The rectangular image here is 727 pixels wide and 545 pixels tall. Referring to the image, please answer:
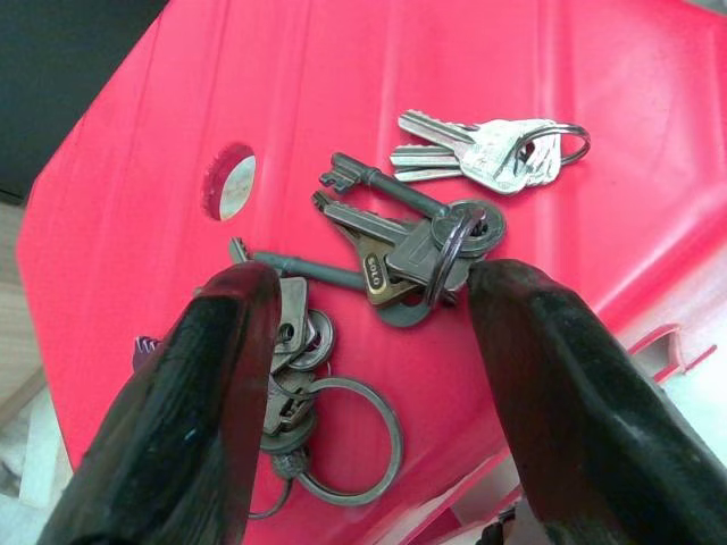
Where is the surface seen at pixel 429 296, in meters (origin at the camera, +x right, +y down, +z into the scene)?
(0.016, 0.007, 0.112)

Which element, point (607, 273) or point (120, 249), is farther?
point (120, 249)

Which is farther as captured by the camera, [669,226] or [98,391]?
[98,391]

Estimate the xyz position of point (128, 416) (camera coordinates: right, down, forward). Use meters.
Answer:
(-0.030, 0.019, 0.058)

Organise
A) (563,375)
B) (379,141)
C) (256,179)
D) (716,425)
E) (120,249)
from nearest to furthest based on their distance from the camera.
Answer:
1. (563,375)
2. (379,141)
3. (256,179)
4. (120,249)
5. (716,425)

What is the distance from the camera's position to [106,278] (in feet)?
0.682

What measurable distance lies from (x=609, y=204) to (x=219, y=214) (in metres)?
0.142

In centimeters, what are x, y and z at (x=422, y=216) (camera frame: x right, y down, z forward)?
(1.7, -1.5, 13.0)

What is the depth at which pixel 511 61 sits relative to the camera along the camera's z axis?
0.420ft

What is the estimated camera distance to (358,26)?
0.162 m

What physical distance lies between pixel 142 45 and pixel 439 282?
0.218 meters

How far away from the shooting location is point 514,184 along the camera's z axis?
11.4cm

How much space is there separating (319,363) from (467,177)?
0.066 meters

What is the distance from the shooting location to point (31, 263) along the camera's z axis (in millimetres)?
245

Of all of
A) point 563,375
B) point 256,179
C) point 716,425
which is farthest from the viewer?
point 716,425

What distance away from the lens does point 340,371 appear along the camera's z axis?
0.132 meters

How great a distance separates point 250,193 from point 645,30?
0.426 feet

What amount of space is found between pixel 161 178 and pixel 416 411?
0.155 meters

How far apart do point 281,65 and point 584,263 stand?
0.447 feet

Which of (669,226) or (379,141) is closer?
(669,226)

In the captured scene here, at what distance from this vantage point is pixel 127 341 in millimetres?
190

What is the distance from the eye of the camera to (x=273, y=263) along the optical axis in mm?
148

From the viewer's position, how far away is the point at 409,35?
0.489 feet
